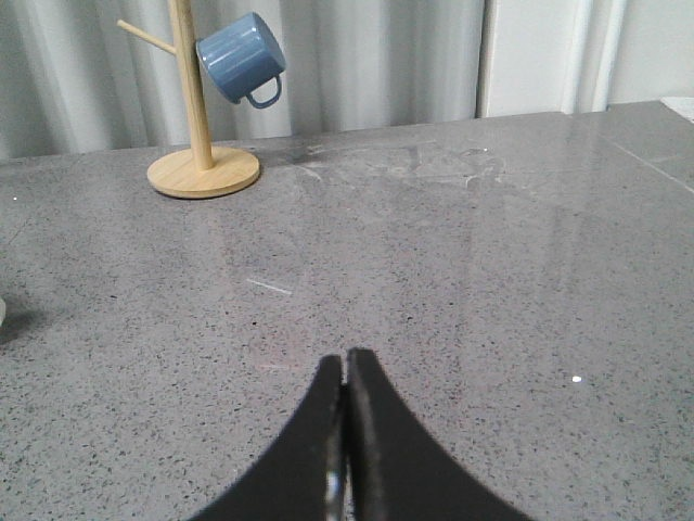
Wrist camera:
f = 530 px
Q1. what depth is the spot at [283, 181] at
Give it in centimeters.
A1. 61.5 centimeters

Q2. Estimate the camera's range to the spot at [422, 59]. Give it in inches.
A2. 30.0 inches

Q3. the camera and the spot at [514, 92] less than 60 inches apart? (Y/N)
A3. Y

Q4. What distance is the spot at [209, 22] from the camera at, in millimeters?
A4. 693 millimeters

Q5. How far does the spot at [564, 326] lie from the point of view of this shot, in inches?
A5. 14.9 inches

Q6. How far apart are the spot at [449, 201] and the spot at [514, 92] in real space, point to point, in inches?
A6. 12.3 inches

